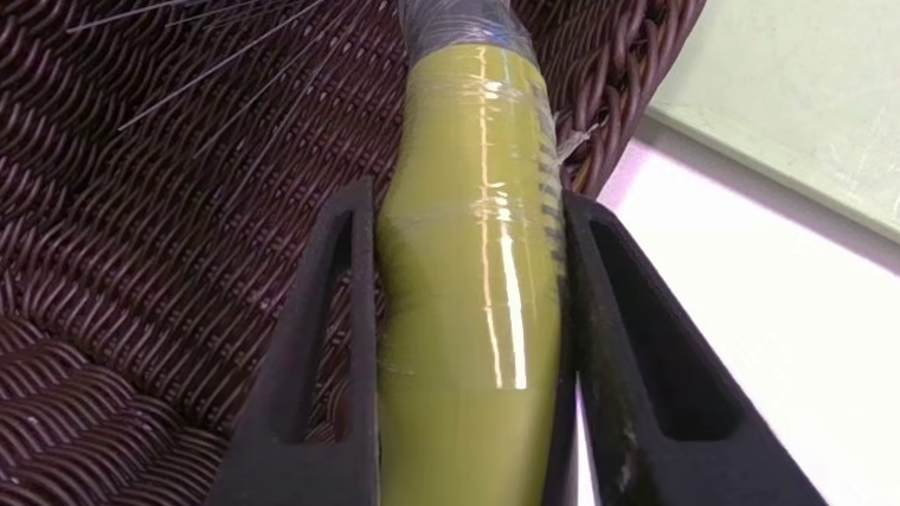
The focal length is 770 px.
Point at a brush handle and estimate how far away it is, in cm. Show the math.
Position in the image: (471, 215)
Opposite edges: (388, 310), (560, 308)
Size in the image = √((560 − 388)² + (310 − 308)²) = 172 px
Actual size ≈ 2.4 cm
Distance from the camera = focal length × actual size / size in the image = 770 × 2.4 / 172 = 10.7 cm
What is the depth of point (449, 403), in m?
0.099
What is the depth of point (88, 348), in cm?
27.3
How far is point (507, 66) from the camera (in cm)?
11.9
